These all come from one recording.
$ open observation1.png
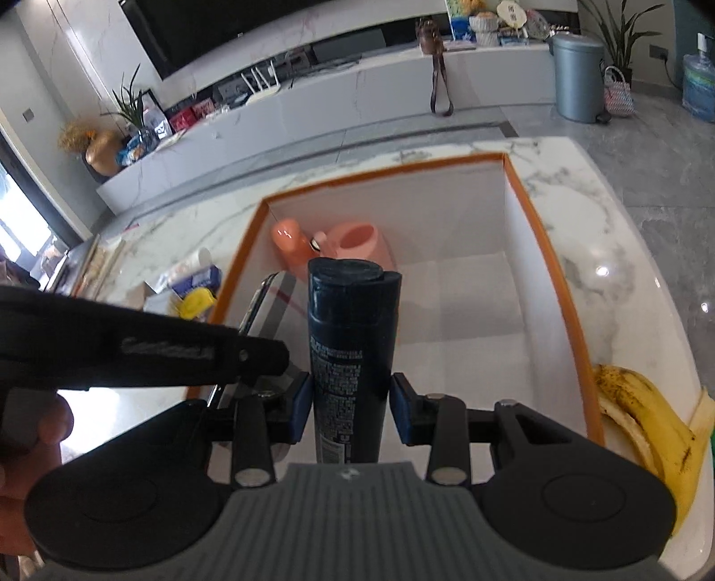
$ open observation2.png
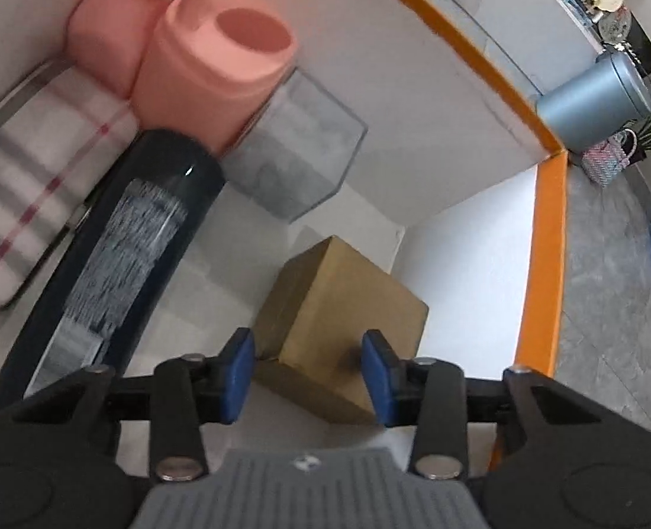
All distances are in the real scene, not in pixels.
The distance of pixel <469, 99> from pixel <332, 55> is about 6.5 centimetres.
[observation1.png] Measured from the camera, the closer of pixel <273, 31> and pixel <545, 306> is pixel <545, 306>.
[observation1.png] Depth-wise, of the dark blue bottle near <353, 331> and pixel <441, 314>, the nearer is the dark blue bottle near <353, 331>.
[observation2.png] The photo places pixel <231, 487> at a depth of 5.4 centimetres.
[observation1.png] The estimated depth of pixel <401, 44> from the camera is 142.6 centimetres.
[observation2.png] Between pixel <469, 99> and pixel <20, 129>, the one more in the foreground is pixel <20, 129>.
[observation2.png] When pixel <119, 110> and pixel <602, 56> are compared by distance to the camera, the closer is pixel <119, 110>.
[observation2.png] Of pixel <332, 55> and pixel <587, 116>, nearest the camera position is pixel <332, 55>.
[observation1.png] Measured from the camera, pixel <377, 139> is 142.3 centimetres away.
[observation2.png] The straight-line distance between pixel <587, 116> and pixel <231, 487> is 159.9 centimetres.
